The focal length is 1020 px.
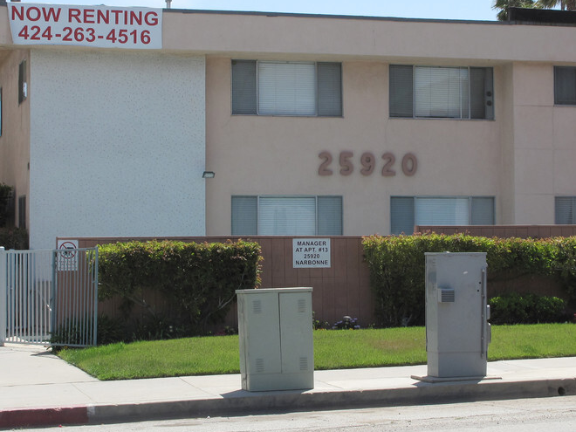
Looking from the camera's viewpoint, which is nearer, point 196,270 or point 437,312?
point 437,312

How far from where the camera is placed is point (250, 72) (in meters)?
22.4

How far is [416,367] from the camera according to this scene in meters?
13.7

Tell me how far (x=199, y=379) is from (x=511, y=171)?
12.2 m

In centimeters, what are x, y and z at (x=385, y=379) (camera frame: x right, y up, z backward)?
(121, -202, -1262)

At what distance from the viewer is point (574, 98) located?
23.6 m

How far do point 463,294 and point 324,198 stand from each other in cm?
1055

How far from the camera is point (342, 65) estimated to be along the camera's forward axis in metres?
22.7

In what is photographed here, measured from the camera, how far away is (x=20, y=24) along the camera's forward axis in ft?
68.7

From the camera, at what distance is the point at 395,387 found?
11.8 metres

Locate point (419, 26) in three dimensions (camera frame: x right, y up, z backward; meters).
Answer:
(2.91, 4.20, -22.38)

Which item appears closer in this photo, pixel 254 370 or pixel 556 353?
pixel 254 370

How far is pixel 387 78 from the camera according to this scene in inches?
901

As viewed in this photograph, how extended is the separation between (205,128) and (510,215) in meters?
7.16

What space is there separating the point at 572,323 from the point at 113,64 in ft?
35.3

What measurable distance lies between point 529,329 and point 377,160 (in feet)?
22.4

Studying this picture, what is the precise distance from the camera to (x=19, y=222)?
76.1 ft

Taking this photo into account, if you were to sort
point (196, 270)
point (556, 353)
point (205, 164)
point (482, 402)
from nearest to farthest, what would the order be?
point (482, 402)
point (556, 353)
point (196, 270)
point (205, 164)

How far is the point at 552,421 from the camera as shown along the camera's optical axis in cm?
994

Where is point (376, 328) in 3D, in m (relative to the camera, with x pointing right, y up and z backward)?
(1.61, -2.04, -18.52)

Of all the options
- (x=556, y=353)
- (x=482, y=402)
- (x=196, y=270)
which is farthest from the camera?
(x=196, y=270)

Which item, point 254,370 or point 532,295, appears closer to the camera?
point 254,370

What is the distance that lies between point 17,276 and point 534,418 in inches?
390
